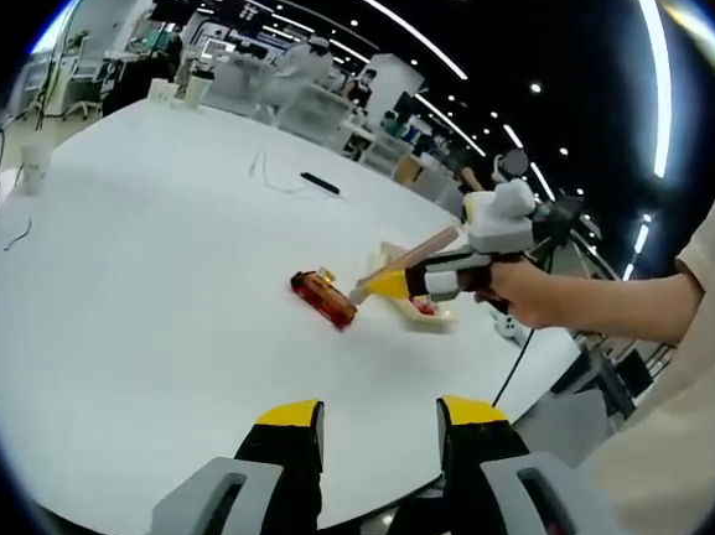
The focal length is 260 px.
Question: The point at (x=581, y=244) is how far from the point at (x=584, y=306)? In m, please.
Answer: 5.992 meters.

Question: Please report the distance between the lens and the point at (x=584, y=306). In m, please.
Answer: 0.194 meters.

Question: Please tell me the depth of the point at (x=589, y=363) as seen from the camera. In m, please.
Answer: 1.970 meters.

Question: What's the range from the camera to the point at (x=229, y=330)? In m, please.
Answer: 0.242 meters.

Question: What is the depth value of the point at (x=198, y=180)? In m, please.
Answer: 0.402 meters.

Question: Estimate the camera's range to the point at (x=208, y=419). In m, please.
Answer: 0.163 meters.

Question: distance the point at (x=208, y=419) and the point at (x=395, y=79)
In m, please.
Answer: 6.015 meters.

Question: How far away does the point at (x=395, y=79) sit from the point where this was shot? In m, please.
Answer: 4.479 meters.

